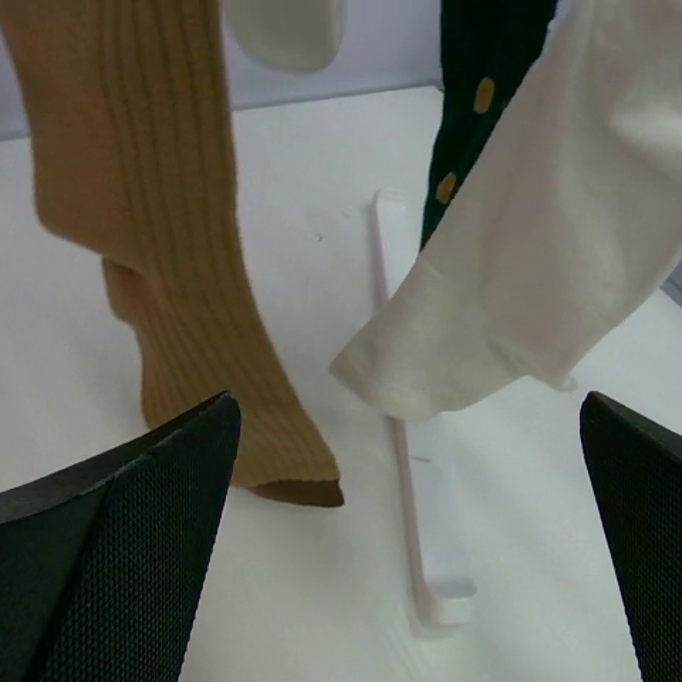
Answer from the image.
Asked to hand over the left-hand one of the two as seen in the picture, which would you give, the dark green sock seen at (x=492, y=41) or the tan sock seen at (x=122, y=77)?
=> the tan sock
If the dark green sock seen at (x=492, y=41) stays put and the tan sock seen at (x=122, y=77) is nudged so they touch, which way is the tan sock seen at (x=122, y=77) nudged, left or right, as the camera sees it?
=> right
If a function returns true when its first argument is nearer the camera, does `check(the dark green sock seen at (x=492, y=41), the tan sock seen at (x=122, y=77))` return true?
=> no
